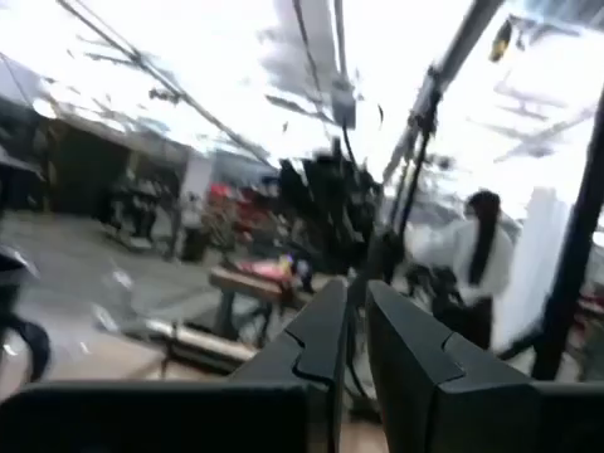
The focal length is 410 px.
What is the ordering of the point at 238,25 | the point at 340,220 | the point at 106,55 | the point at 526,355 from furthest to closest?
the point at 106,55, the point at 238,25, the point at 526,355, the point at 340,220

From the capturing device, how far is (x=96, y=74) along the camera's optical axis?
4781mm

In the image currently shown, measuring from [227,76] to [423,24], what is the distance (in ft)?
7.93

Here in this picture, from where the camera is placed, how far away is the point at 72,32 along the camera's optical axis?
14.993 feet

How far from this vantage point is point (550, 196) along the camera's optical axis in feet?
12.56

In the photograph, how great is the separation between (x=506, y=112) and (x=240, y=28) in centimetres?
276.8

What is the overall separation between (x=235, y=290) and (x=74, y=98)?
163.58 inches

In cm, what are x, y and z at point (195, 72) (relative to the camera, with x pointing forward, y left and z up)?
(484.0, 123.6, 180.2)

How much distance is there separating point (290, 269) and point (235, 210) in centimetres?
299.6

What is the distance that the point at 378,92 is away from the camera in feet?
13.85

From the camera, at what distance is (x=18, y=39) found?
4.37 metres

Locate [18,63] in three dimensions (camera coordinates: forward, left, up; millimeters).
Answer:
(4378, 2941, 1692)

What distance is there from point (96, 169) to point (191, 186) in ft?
3.67

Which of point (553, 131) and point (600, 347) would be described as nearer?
point (600, 347)

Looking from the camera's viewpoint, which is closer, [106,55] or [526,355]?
[526,355]

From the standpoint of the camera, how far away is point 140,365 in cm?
37.6

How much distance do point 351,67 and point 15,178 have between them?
357.0cm

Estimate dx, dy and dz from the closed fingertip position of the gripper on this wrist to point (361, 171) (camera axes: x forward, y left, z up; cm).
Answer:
(44.3, -6.5, 9.4)

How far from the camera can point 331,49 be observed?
388.9cm

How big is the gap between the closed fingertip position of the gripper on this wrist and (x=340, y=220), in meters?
0.44

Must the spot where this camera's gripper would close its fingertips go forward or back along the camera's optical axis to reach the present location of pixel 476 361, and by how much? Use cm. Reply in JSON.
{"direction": "back", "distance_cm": 4.6}

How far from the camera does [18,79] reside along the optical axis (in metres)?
4.39

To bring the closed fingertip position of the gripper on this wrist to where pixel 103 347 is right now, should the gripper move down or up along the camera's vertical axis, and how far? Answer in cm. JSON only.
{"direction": "down", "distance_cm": 9.4}

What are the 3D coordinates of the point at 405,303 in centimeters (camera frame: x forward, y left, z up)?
(8.8, -2.3, -1.7)

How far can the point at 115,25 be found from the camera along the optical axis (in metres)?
4.41

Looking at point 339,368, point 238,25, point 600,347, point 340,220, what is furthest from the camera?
point 238,25
